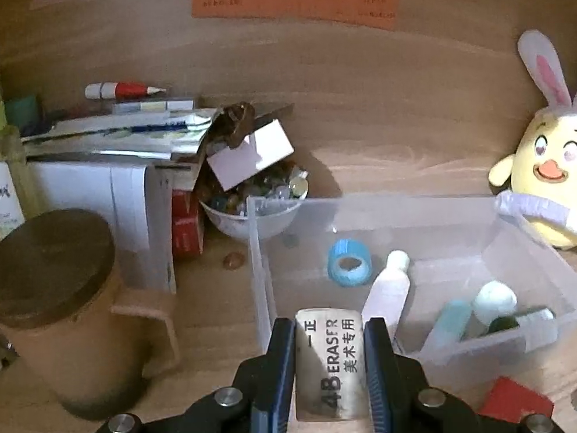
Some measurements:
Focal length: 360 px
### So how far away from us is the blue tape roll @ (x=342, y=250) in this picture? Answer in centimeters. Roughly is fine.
30 centimeters.

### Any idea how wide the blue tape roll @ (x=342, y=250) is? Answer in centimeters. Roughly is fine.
4 centimeters.

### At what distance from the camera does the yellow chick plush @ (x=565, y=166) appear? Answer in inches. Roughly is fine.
14 inches.

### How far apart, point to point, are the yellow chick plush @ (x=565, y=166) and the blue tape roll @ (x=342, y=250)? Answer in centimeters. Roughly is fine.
28 centimeters.

